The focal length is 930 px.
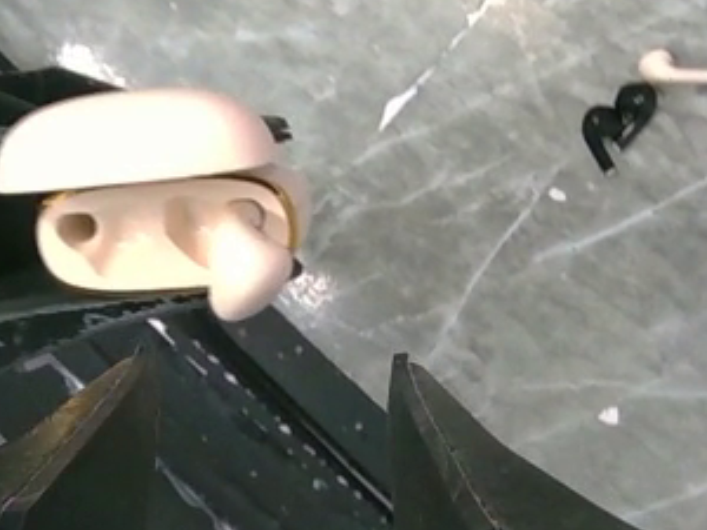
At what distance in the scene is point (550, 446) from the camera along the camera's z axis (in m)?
0.45

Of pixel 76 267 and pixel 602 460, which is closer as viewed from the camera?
pixel 76 267

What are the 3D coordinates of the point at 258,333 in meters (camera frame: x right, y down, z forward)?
(-0.049, 0.035, 0.477)

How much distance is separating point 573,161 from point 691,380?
11.4cm

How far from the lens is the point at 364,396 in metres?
0.47

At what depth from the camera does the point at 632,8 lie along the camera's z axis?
42.7cm

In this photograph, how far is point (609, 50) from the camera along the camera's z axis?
16.93 inches

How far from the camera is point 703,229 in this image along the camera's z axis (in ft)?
1.40

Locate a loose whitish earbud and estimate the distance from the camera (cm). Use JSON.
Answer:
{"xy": [668, 69], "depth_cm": 41.3}

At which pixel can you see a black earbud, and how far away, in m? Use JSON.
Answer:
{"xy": [616, 133], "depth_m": 0.427}

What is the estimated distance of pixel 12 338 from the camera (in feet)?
0.62

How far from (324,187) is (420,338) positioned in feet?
0.29

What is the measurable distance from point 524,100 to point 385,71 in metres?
0.07

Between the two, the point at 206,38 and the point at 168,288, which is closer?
the point at 168,288

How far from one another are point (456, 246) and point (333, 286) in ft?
0.21

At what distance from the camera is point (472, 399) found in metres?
0.45

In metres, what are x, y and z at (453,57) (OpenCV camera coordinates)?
(0.047, -0.099, 0.444)

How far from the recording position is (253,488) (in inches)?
18.71

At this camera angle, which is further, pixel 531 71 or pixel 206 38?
pixel 206 38
